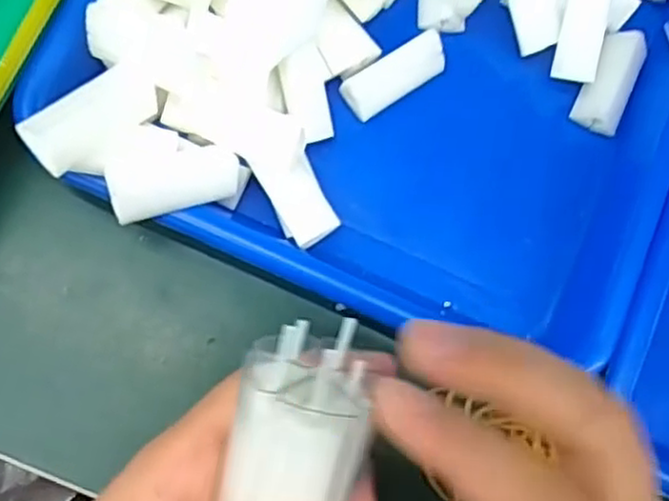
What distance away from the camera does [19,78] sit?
26.4cm

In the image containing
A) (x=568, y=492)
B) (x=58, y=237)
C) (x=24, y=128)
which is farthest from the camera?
(x=58, y=237)

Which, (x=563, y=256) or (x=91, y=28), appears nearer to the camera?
(x=91, y=28)

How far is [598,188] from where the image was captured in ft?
1.04

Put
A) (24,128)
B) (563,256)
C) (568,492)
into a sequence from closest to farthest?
(568,492) < (24,128) < (563,256)

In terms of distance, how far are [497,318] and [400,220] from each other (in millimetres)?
58

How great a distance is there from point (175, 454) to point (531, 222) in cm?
18.6

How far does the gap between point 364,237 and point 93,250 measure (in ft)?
0.36

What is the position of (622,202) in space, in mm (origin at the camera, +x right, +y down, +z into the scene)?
(122, -20, 303)

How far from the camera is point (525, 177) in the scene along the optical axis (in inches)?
12.56

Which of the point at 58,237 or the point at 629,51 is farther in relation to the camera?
the point at 629,51

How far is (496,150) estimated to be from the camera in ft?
1.05

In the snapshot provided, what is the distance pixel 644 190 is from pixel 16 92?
0.825 ft

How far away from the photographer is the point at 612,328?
11.10 inches

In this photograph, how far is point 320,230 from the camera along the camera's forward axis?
27.1cm

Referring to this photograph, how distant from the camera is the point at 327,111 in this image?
0.29 m

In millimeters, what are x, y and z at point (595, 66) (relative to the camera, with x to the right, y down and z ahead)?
(115, -81, 314)

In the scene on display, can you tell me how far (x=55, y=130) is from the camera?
0.797 ft

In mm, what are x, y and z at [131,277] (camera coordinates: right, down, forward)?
(-81, 11, 285)

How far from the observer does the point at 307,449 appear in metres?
0.19

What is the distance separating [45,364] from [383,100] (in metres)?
0.17

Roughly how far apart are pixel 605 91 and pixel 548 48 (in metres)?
0.03

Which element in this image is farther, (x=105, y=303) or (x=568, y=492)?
(x=105, y=303)
